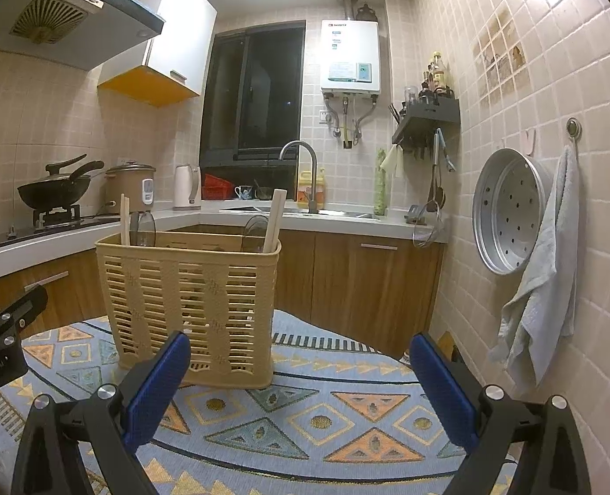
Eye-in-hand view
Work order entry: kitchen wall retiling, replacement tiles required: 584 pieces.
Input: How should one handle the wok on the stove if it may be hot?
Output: Hold it only by its handle, using a heat-resistant glove.
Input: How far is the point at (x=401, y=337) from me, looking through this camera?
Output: From the viewpoint of this photo, the point at (x=401, y=337) is 1.08 m away.
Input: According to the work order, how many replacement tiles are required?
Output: 584 pieces
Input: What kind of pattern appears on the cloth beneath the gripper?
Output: The cloth bears a geometric pattern of triangles and diamonds on a blue ground.
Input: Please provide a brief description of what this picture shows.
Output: The picture shows a tiled kitchen with wooden cabinets, a stove and a sink, viewed past a gripper's blue-padded fingers and a tan plastic basket on a patterned cloth.
